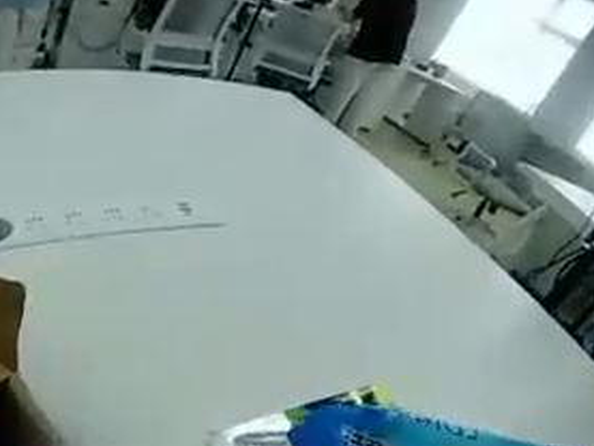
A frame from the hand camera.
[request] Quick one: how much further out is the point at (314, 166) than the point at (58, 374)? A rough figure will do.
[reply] 0.5 m, approximately.
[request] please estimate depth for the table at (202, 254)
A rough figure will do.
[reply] It's about 0.4 m away.
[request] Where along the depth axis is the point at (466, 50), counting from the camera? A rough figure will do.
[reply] 4.4 m.
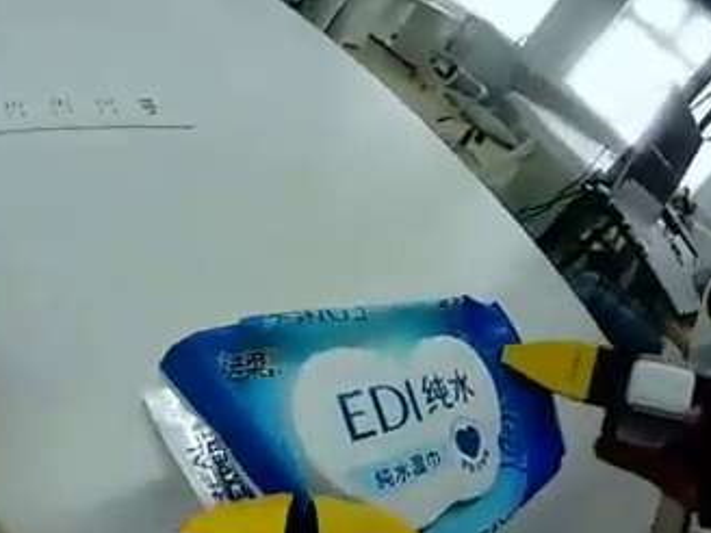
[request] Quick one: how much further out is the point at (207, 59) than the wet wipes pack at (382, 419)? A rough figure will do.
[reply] 0.4 m, approximately.
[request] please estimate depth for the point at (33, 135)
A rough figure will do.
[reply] It's about 0.3 m away.
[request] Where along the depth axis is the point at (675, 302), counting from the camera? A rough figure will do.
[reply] 0.6 m.
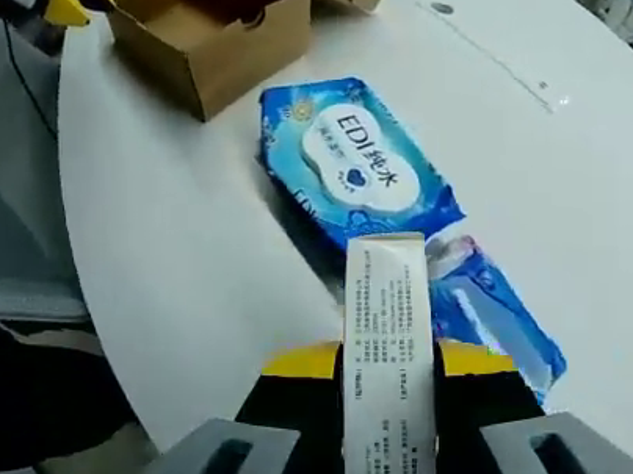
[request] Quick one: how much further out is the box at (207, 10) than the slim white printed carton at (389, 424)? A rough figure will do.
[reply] 0.3 m, approximately.
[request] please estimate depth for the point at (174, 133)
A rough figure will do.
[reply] It's about 0.3 m away.
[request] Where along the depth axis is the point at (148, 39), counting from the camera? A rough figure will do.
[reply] 0.3 m.
